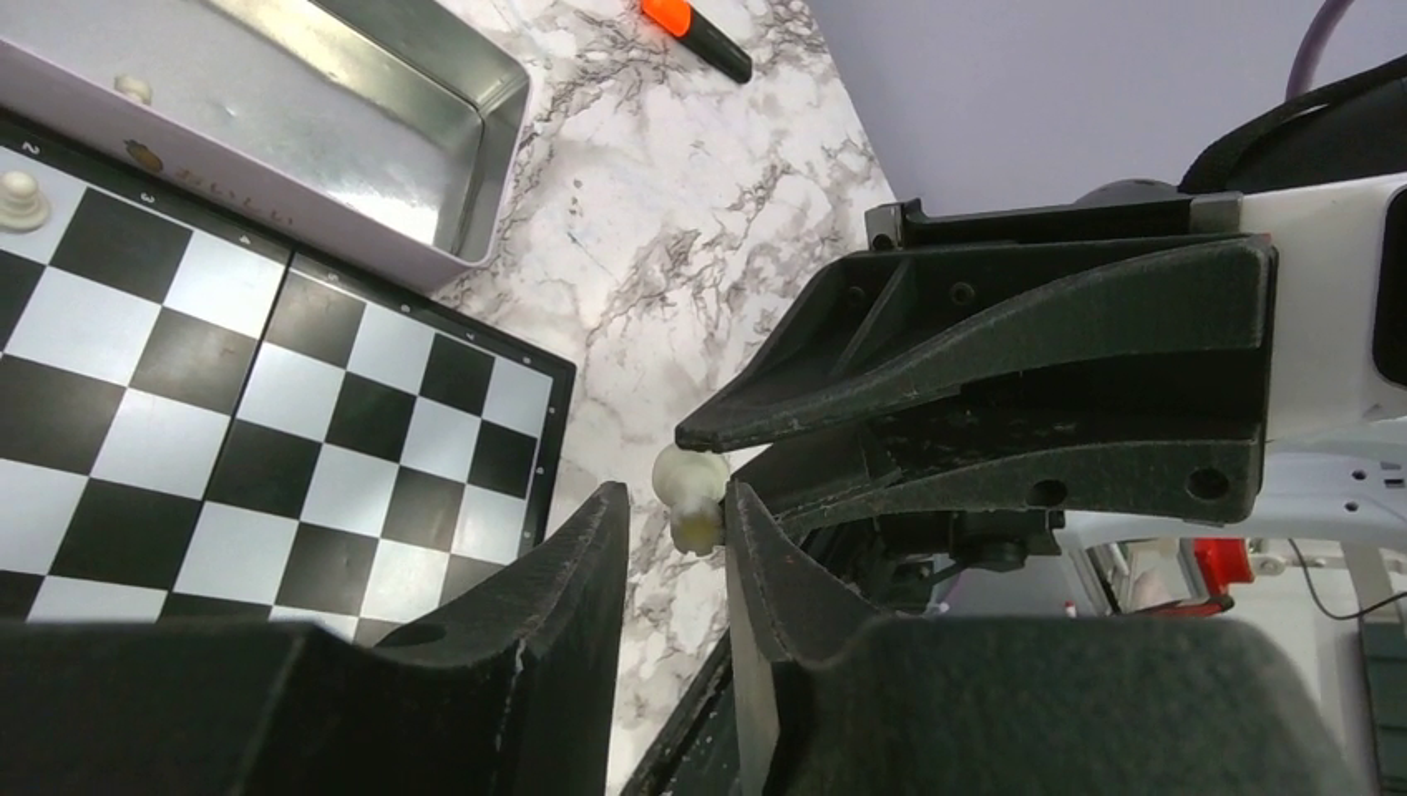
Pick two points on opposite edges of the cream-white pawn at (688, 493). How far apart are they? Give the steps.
Physical size: about 2.1 cm
Endpoints: (682, 551), (693, 452)
Size in the image = sqrt((693 - 682)^2 + (551 - 452)^2) = 100 px
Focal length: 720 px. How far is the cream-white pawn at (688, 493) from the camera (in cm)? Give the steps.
Depth = focal length * physical size / size in the image = 720 * 2.1 / 100 = 15.1 cm
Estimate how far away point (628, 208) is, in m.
0.450
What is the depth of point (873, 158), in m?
0.702
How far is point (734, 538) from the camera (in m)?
0.115
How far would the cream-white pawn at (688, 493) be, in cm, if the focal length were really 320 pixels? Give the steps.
Depth = focal length * physical size / size in the image = 320 * 2.1 / 100 = 6.7 cm
